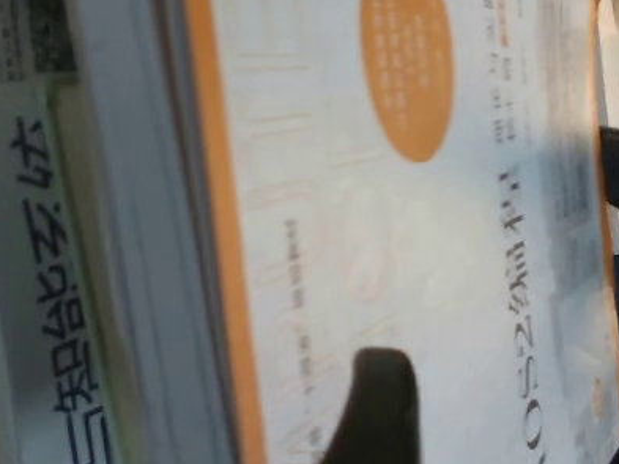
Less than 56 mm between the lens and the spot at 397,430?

No.

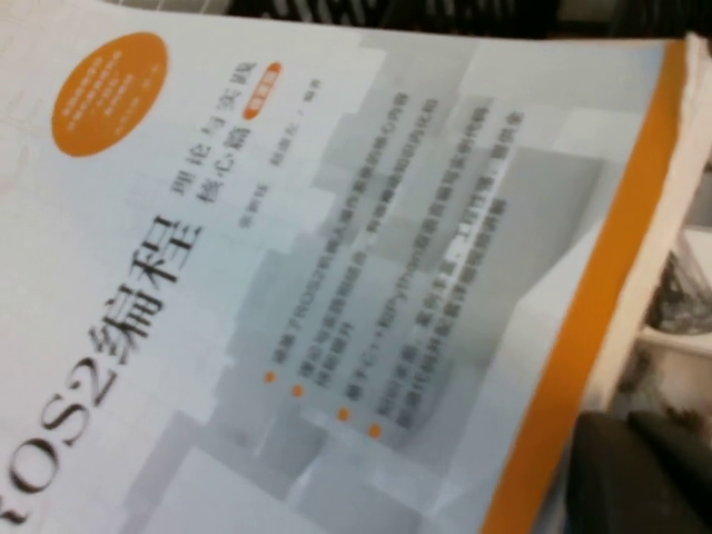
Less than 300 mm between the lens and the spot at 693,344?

Yes.

